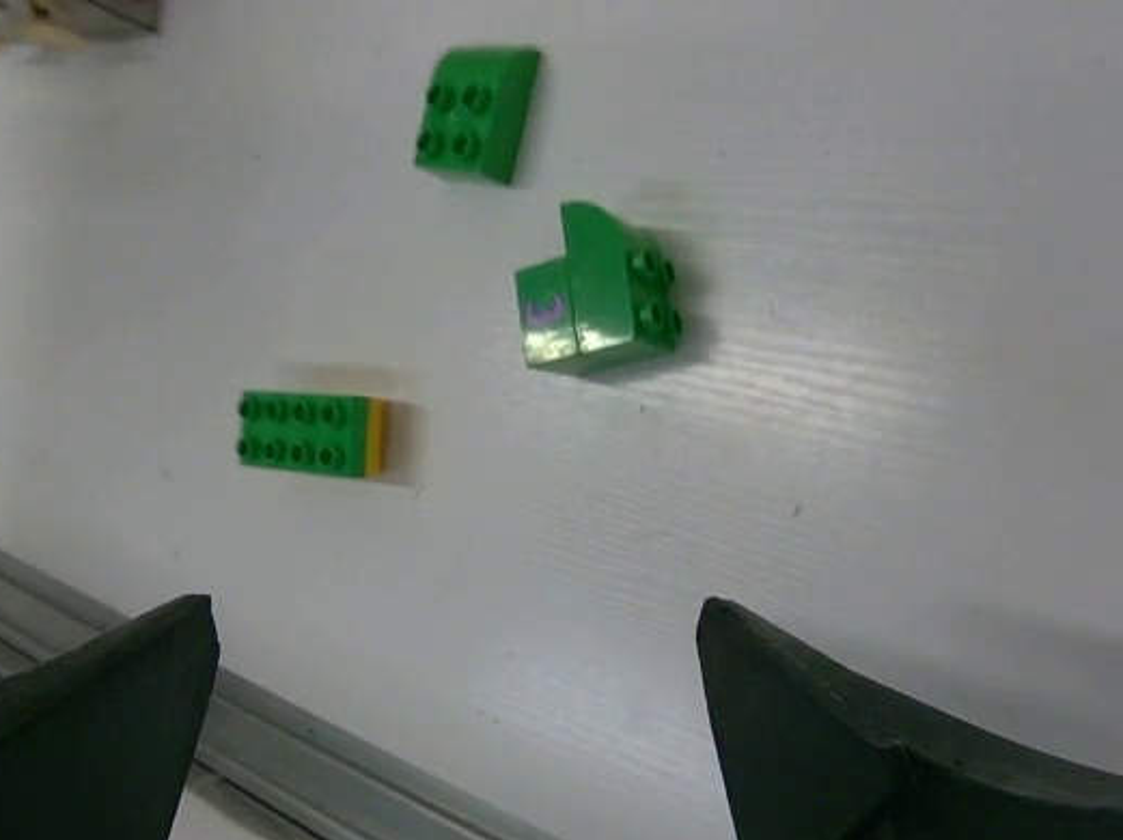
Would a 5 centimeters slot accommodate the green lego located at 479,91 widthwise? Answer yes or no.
Yes
